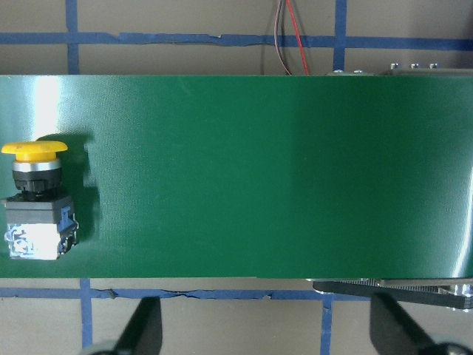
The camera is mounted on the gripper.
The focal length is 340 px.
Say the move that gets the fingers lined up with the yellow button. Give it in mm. Left by 148 mm; up by 34 mm.
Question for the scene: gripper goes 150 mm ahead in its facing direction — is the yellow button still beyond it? No.
